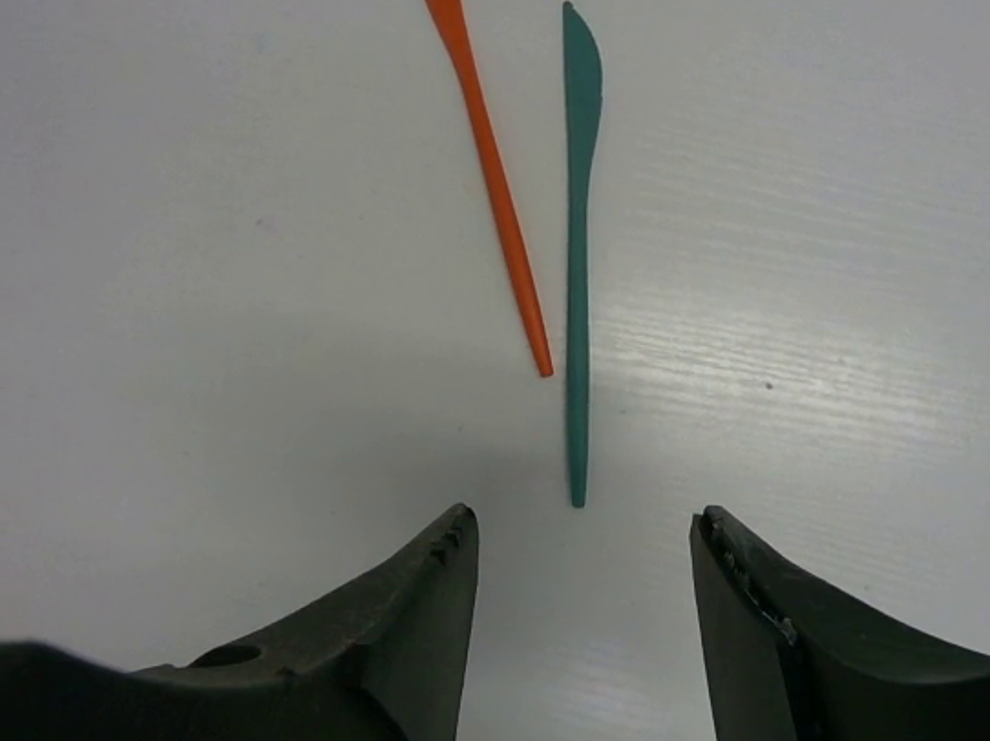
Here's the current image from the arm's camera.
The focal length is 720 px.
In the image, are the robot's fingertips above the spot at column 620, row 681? yes
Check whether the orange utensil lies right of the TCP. no
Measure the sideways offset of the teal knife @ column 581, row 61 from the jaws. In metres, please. 0.002 meters to the right
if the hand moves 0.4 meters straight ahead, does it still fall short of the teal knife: no
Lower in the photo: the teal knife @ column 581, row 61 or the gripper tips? the gripper tips
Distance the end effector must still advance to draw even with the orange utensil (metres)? around 0.205 meters
